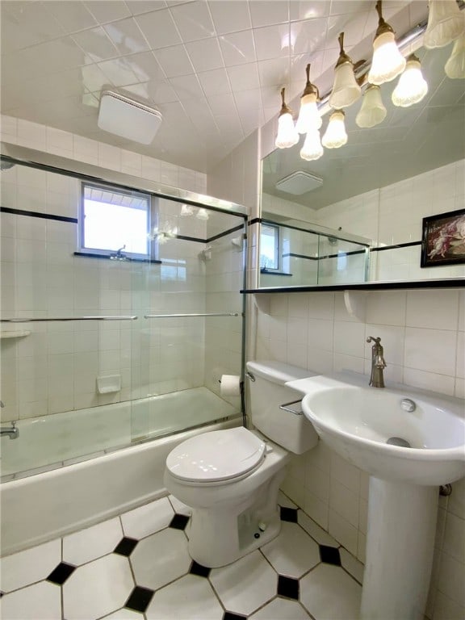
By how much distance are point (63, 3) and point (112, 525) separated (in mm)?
2298

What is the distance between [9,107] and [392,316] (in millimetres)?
2439

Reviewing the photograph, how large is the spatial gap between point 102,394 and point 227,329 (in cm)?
110

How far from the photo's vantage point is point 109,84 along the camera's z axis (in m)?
1.33

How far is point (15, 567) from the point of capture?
3.32 feet

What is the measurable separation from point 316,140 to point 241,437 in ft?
5.16

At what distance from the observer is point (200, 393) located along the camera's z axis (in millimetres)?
2066

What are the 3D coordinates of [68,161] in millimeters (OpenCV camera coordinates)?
(-808, -728, 1195)

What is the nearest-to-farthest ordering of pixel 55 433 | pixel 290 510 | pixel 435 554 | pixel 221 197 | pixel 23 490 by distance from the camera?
pixel 435 554, pixel 23 490, pixel 290 510, pixel 55 433, pixel 221 197

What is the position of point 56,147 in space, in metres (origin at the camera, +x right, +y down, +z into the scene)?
(-1.24, -1.14, 1.71)

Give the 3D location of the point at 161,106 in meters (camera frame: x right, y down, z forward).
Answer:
(-0.43, -1.24, 1.48)

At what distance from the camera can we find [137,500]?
1.34m

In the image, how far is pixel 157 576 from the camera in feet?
3.28

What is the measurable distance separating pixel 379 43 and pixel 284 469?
1813 millimetres

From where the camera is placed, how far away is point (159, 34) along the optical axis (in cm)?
106

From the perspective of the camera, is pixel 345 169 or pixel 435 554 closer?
pixel 435 554

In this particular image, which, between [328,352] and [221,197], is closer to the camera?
[328,352]

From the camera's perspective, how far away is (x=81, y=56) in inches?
46.3

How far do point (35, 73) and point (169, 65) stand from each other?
71 centimetres

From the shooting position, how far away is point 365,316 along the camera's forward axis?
106cm

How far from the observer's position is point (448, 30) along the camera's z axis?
772 mm

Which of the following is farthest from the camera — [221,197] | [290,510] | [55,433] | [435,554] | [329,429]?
[221,197]
